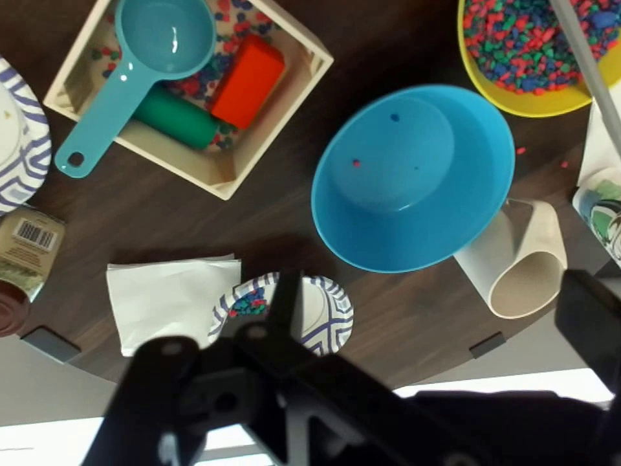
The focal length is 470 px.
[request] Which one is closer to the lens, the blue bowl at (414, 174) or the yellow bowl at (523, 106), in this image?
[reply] the yellow bowl
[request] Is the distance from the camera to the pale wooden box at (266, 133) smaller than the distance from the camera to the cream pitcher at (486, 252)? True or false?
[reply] true
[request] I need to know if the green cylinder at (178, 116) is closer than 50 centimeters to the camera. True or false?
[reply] true
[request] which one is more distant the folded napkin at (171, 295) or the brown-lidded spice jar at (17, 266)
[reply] the folded napkin
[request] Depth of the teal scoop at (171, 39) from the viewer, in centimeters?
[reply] 32.4 centimeters
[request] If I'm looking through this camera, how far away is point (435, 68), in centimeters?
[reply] 39.9 centimeters
